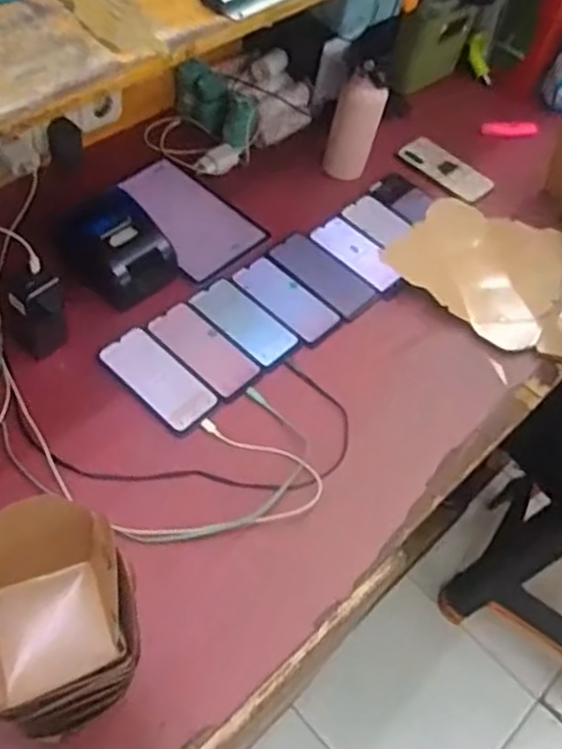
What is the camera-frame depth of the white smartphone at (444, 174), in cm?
121.8
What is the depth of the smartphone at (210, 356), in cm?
94.9
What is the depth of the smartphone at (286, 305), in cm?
101.3
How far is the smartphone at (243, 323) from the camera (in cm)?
98.0
